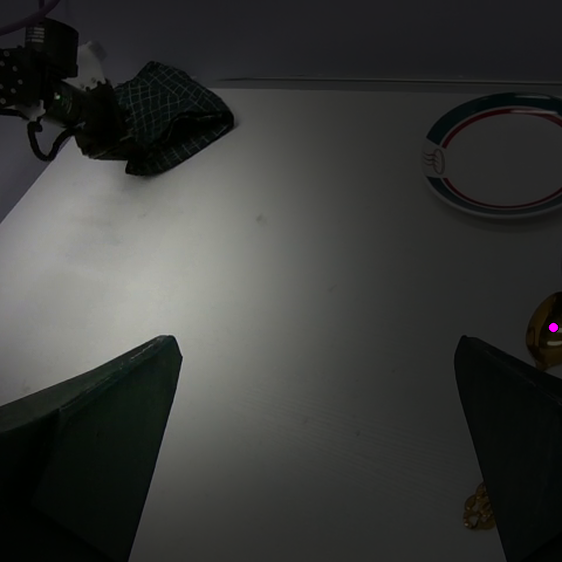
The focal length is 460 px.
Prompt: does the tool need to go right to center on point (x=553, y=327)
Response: yes

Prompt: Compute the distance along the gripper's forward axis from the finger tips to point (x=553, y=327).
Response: around 14.9 centimeters

